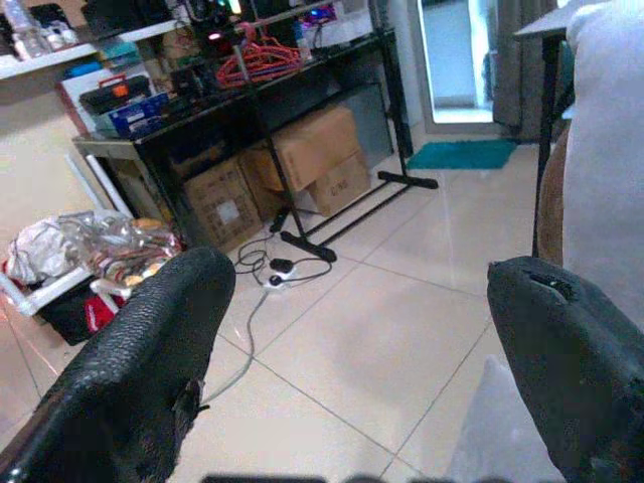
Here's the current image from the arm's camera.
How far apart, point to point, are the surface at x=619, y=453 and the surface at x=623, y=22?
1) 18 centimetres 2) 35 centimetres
2
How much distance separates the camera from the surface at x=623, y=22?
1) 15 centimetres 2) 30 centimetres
2
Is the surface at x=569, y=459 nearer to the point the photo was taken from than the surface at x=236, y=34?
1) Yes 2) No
1
